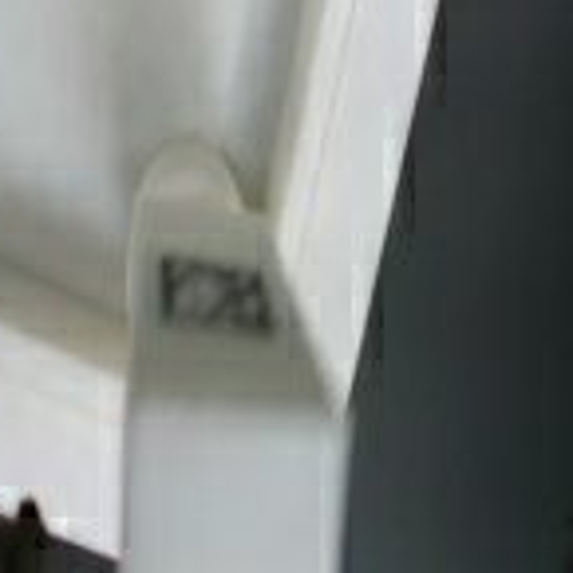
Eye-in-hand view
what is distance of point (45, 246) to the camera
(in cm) ~17.2 centimeters
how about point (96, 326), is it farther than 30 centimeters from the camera No
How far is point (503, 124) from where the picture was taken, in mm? ~196 millimeters
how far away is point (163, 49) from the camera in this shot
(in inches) ~6.7 inches
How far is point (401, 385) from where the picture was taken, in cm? ~20.4 centimeters
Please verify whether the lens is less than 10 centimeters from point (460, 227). No
